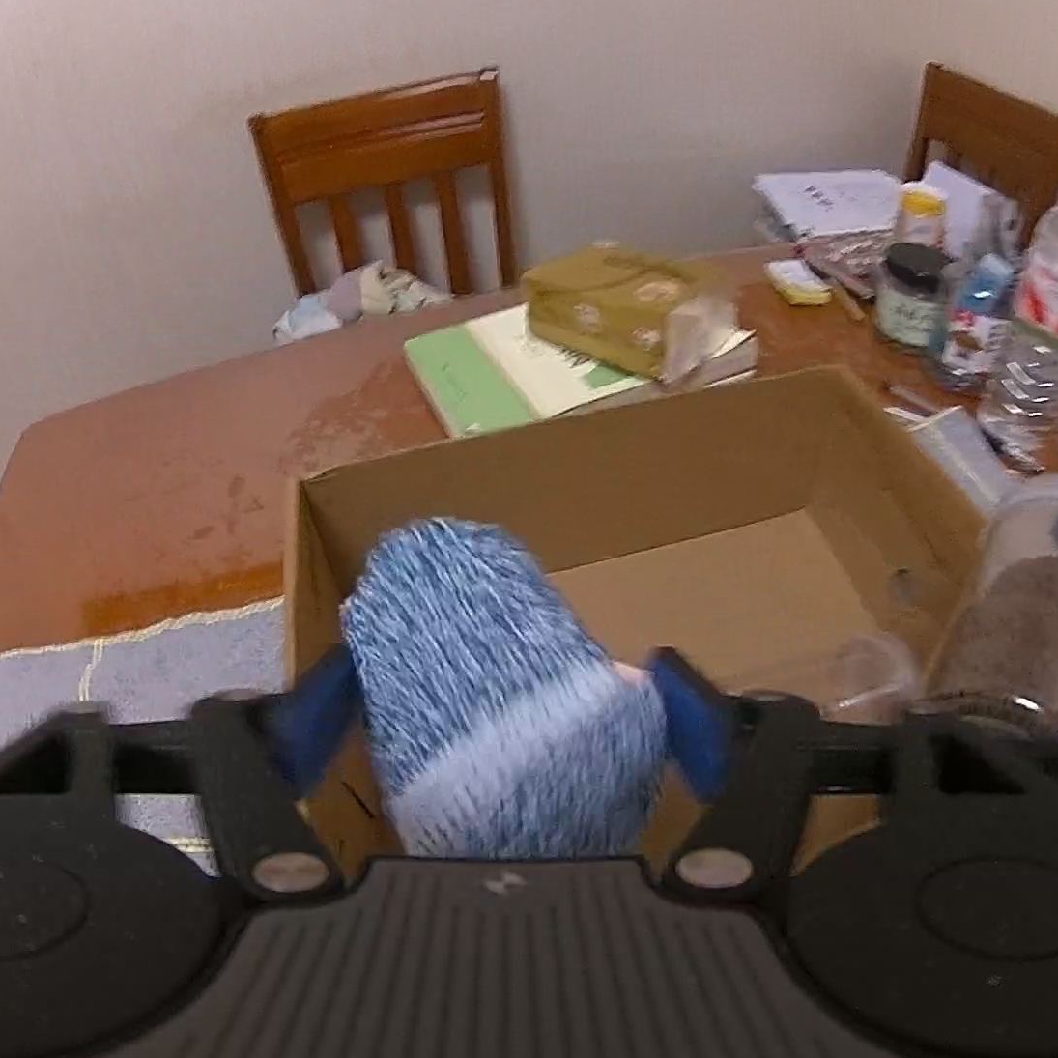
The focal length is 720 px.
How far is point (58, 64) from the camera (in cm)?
79.3
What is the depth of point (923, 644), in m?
0.313
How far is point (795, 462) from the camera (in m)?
0.382
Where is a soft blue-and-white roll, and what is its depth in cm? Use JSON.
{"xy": [513, 744], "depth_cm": 11.2}
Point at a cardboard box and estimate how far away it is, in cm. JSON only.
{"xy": [739, 526], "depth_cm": 40.9}
